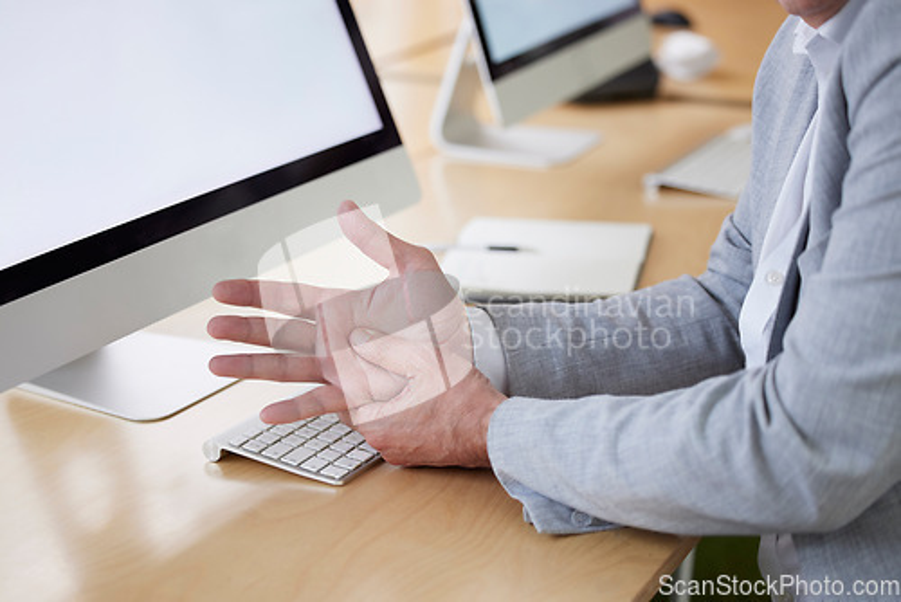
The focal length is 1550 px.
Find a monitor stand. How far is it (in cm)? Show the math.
Pixel: (137, 377)
Edges: (22, 388), (233, 379)
Apparent size = √((233 - 22)² + (388 - 379)²) = 211 px
True size ≈ 17.7 cm
Distance = focal length × true size / apparent size = 1550 × 17.7 / 211 = 130.0 cm
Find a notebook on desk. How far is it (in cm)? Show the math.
Pixel: (546, 258)
Edges: (442, 262), (646, 255)
Apparent size = √((646 - 442)² + (262 - 255)²) = 204 px
True size ≈ 19.7 cm
Distance = focal length × true size / apparent size = 1550 × 19.7 / 204 = 149.7 cm
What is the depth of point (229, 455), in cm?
121.4
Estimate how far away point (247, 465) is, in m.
1.203
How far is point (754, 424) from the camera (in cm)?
105.4
